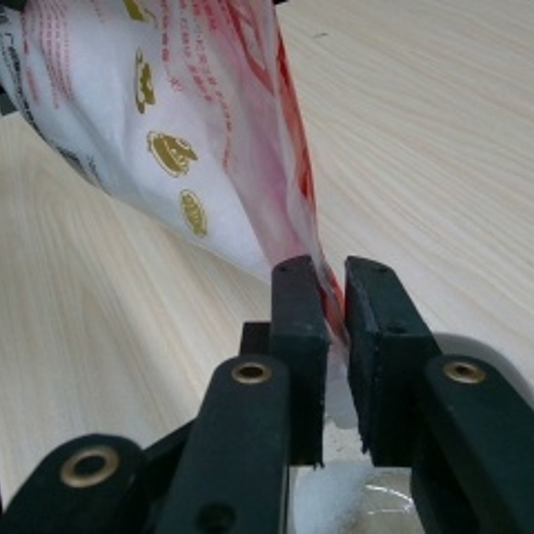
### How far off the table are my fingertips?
I'd estimate 133 millimeters.

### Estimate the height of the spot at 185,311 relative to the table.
Its height is 0 millimeters.

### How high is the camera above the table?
The camera is at 222 millimeters.

